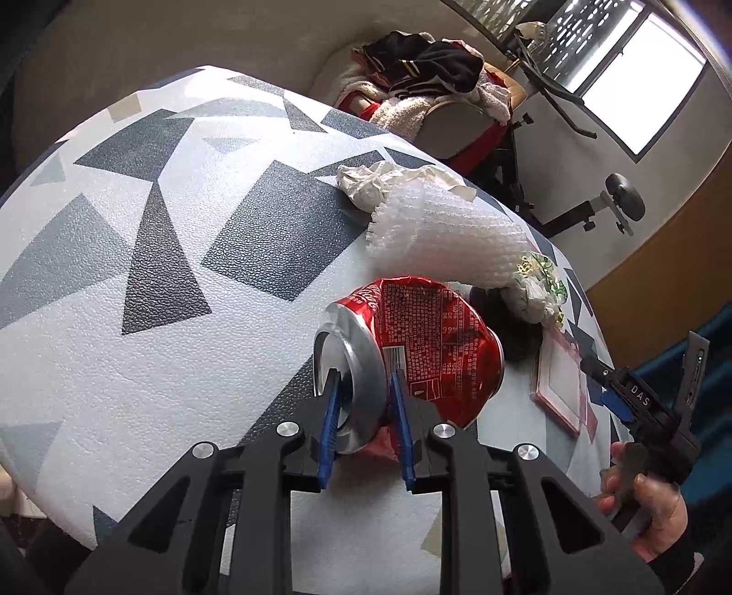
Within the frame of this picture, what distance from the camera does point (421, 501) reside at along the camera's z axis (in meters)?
0.131

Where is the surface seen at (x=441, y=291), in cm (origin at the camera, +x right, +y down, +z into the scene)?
(4.1, -0.7, 14.5)

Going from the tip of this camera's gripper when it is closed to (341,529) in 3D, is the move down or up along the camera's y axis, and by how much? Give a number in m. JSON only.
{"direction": "down", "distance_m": 0.077}

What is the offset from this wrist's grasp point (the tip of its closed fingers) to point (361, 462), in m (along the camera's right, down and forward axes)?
(-0.001, 0.048, 0.002)

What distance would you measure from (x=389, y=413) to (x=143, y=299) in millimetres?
141

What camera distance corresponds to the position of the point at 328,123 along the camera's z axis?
0.345 metres

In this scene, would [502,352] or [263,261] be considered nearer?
[502,352]

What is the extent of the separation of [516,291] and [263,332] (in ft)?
0.667

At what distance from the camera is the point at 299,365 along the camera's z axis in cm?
14.8

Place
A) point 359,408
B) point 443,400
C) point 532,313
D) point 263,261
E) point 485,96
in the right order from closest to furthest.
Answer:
point 359,408 → point 443,400 → point 263,261 → point 532,313 → point 485,96

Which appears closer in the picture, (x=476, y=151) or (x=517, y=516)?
(x=517, y=516)

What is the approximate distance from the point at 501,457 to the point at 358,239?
192 mm

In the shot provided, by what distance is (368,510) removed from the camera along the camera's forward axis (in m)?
0.118

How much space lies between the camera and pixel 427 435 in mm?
76

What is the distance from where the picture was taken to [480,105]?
662mm

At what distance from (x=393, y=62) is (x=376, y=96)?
0.144 metres

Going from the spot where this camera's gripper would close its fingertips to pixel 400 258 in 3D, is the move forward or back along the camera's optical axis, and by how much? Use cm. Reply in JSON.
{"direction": "forward", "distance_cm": 4.4}

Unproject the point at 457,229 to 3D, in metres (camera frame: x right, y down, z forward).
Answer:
(0.062, -0.050, 0.175)

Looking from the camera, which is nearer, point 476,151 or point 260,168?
point 260,168

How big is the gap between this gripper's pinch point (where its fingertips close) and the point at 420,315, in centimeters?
4.1

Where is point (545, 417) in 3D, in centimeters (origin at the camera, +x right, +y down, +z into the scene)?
(17.6, 11.0, 21.6)

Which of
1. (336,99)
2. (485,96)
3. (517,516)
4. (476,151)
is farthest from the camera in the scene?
(476,151)

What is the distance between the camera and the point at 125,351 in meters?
0.103

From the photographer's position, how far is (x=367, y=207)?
224 millimetres

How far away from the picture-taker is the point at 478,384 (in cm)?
13.3

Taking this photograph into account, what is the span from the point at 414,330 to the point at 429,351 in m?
0.013

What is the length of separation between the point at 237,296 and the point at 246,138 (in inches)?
7.82
